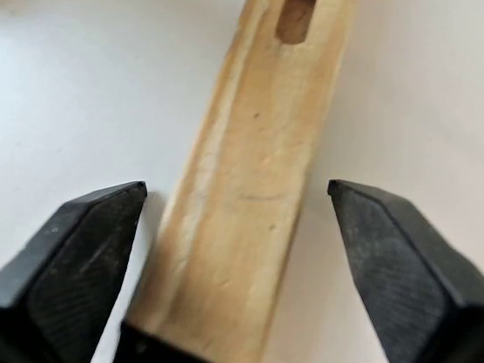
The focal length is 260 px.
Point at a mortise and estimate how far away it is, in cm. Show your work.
Pixel: (299, 7)
Opposite edges: (284, 2), (313, 11)
Size in pixels = sqrt((313 - 284)^2 + (11 - 2)^2) = 30 px
Actual size: about 1.1 cm
Distance from the camera = focal length * actual size / size in pixels = 260 * 1.1 / 30 = 9.5 cm
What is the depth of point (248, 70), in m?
0.090
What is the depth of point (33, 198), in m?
0.099
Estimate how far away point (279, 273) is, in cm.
7.7
